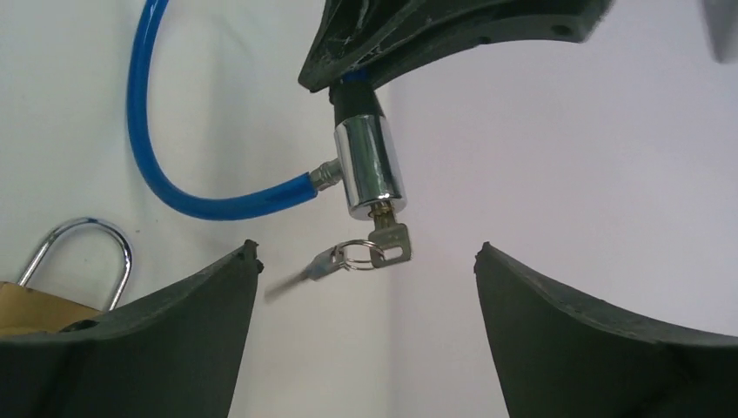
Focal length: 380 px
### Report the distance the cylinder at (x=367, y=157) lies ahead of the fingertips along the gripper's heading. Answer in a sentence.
The approach-axis offset between the TCP and the cylinder at (x=367, y=157) is 3.4 cm.

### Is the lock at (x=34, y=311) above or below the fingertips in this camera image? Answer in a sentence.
In the camera image, the lock at (x=34, y=311) is below the fingertips.

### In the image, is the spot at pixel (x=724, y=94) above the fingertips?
Yes.

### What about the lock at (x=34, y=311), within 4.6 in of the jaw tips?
no

